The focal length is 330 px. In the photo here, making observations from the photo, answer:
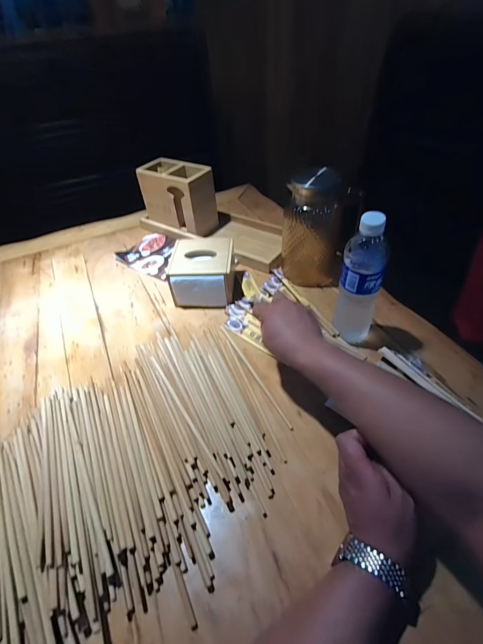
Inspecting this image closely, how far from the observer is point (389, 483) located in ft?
1.07

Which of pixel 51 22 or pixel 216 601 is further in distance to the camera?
pixel 51 22

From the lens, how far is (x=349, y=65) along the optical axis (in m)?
1.31

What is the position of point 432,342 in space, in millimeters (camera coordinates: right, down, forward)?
(328, 36, 560)

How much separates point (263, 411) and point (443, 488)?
250 mm

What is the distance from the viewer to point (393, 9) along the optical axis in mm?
1231

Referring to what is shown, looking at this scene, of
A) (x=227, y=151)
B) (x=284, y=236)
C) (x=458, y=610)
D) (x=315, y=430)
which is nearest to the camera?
(x=458, y=610)

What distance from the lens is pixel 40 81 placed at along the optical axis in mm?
1213

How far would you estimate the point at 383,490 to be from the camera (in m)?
0.32

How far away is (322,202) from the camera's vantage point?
60.1 cm

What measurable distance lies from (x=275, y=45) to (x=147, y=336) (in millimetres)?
1301

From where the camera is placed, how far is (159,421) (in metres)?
0.47

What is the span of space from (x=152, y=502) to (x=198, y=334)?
0.949ft

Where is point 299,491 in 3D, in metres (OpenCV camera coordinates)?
(0.073, 0.211, 0.406)

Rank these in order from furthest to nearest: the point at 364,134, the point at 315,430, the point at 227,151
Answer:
the point at 227,151
the point at 364,134
the point at 315,430

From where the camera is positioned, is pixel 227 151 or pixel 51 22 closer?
pixel 51 22

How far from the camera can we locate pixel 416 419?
30.1 cm

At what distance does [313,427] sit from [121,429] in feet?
0.89

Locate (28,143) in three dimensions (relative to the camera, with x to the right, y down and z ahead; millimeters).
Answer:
(-807, -675, 1244)

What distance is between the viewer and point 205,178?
773 millimetres

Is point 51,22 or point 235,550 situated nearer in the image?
point 235,550

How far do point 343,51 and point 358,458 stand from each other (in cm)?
155.2

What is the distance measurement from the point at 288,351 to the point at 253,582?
25.4 cm
